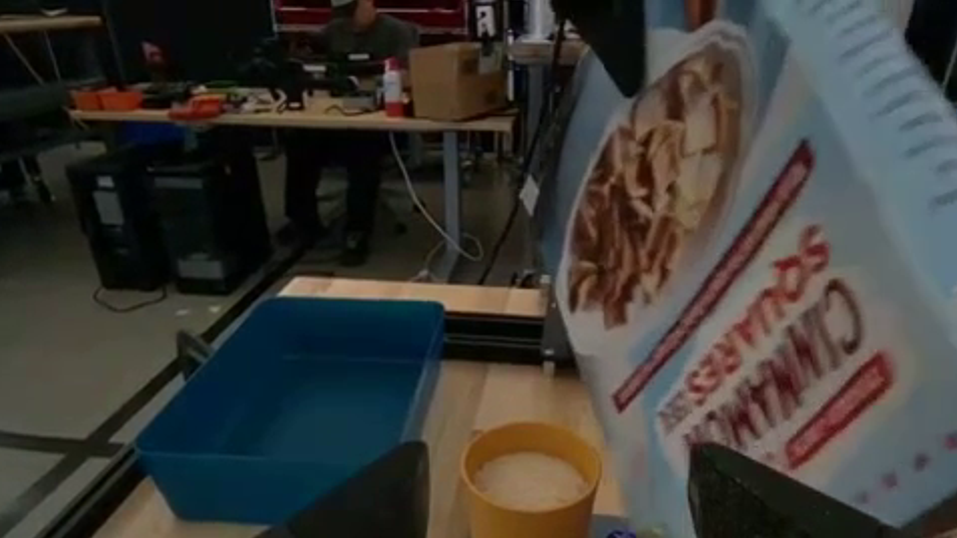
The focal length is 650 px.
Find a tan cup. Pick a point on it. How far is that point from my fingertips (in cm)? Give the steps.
Where the fingertips would meet: pixel (572, 477), depth ≈ 11.0 cm
Tan cup: pixel (532, 512), depth ≈ 33.7 cm
Ahead = object depth − fingertip depth = 33.7 − 11.0 = 22.7 cm
Right of the fingertips ≈ 0.1 cm
Down from the fingertips ≈ 5.8 cm
Total distance = √(ahead² + right² + down²) = √(22.7² + 0.1² + 5.8²) = 23.4 cm
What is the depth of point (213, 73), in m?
3.171
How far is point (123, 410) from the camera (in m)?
2.132
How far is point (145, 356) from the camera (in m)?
2.445
